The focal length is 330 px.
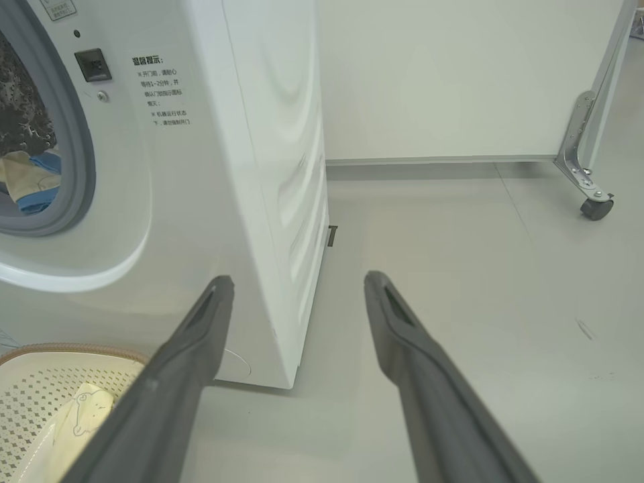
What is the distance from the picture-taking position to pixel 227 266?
0.32 meters

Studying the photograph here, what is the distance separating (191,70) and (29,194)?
1.125ft

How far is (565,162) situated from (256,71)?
85.7 cm

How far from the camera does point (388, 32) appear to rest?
69.0 cm

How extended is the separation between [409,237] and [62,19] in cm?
68.9

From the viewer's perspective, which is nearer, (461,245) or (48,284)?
(48,284)

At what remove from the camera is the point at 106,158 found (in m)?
0.28

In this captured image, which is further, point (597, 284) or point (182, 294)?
point (597, 284)

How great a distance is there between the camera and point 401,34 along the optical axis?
2.267 feet

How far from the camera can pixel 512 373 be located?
1.669ft

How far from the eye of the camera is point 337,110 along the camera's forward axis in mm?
801

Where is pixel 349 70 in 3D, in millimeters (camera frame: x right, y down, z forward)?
(61, -387, 742)

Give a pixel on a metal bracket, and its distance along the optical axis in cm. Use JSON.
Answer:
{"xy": [575, 133], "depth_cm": 80.8}

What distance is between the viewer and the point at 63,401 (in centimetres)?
47.2

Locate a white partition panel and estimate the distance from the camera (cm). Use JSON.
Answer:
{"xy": [441, 81], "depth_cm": 74.9}

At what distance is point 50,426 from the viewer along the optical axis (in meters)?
0.47

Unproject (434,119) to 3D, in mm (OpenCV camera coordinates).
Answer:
(270, -294, 808)

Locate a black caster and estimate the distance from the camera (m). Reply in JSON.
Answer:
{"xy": [597, 207], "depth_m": 0.749}

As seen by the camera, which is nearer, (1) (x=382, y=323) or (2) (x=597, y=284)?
(1) (x=382, y=323)
